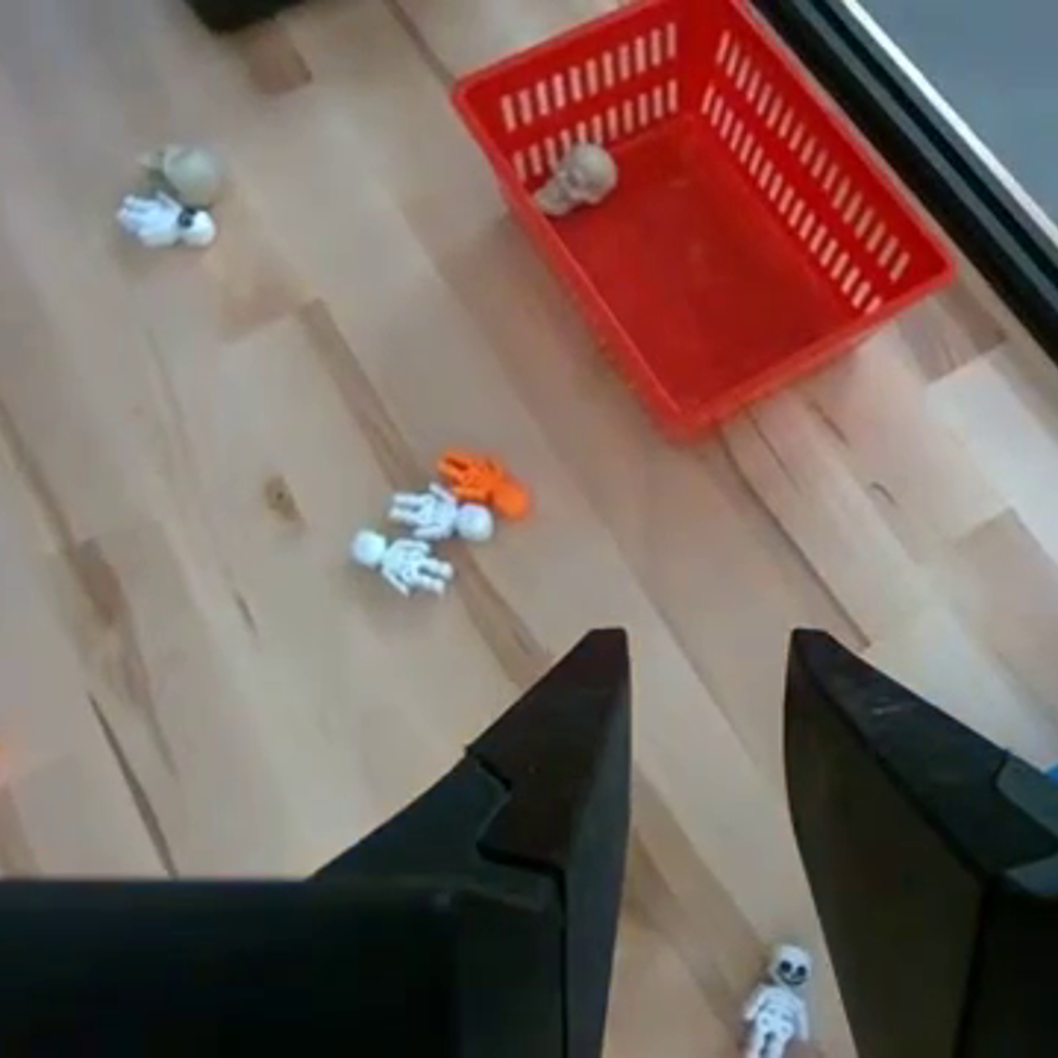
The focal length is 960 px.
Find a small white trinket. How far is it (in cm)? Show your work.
Position in the image: (401, 559)
Opposite edges: (362, 532), (444, 589)
Size in the image = sqrt((444 - 362)^2 + (589 - 532)^2) = 100 px
Real size ≈ 3.4 cm
Distance from the camera = focal length * real size / size in the image = 960 * 3.4 / 100 = 32.6 cm
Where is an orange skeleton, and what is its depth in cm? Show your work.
Position in the image: (480, 483)
Opposite edges: (440, 466), (528, 498)
Size in the image = sqrt((528 - 440)^2 + (498 - 466)^2) = 94 px
Real size ≈ 3.3 cm
Distance from the camera = focal length * real size / size in the image = 960 * 3.3 / 94 = 33.7 cm
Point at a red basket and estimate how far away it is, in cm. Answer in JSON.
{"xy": [753, 248], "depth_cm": 37.8}
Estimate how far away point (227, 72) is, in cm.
39.9
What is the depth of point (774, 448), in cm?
35.2
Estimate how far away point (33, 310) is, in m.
0.359
